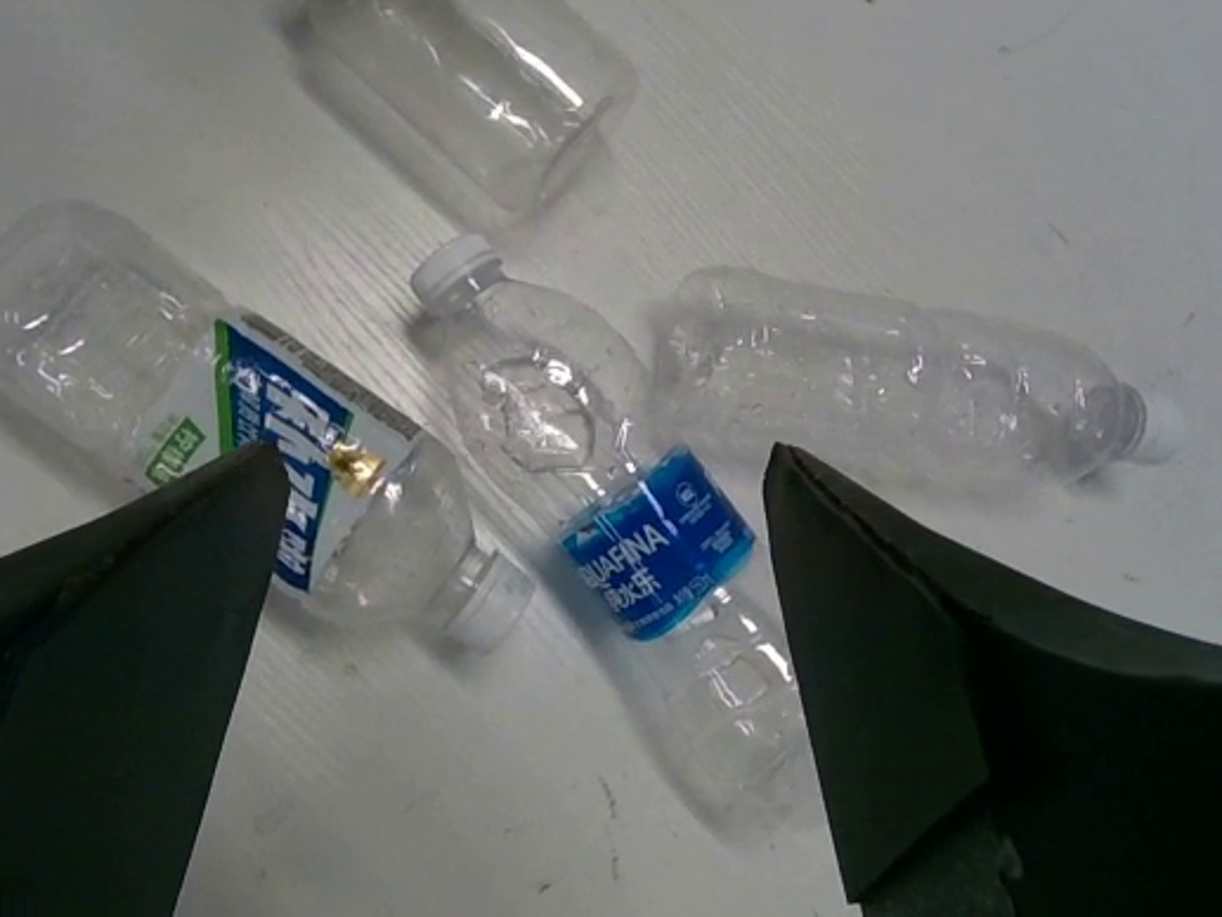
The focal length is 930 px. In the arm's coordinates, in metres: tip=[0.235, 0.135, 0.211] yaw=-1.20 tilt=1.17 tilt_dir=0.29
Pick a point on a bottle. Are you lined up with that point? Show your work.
Bottle: at (76, 315)
Spot straight below the gripper: (447, 543)
Error right in the picture ≈ -0.132 m
Error up in the picture ≈ 0.081 m
Picture right, in the arm's axes = (cos(yaw), sin(yaw)) = (cos(-1.20), sin(-1.20)) = (0.362, -0.932)
Picture up, in the arm's axes = (-sin(yaw), cos(yaw)) = (0.932, 0.362)
Move = error right × picture right + error up × picture up = -0.132 × (0.362, -0.932) + 0.081 × (0.932, 0.362) = (0.028, 0.152) m
Target = tip + move = (0.235, 0.135) + (0.028, 0.152) = (0.263, 0.287) m
Distance to move = √(0.028² + 0.152²) = 0.155 m
Lined up (within 0.02 m)? 0.155 ≥ 0.02, so no
